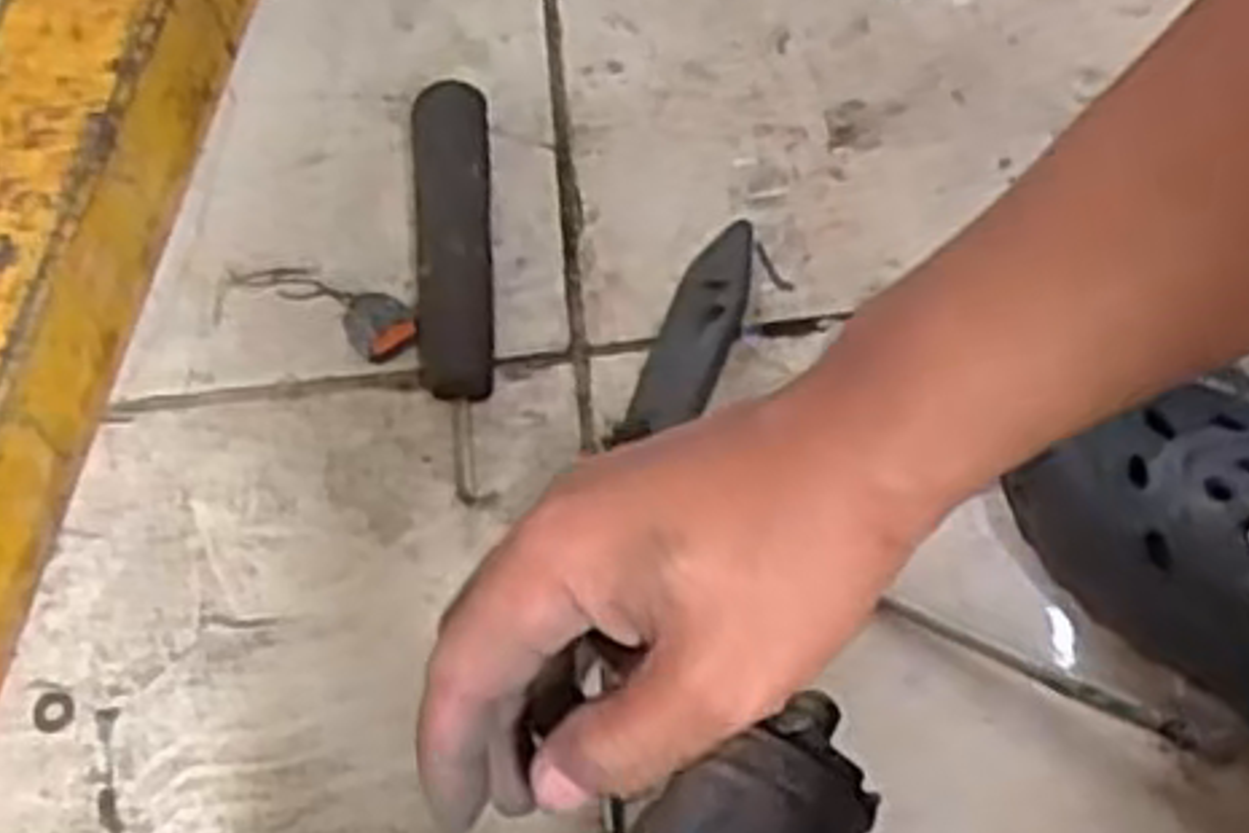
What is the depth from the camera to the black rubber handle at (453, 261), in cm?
79.0
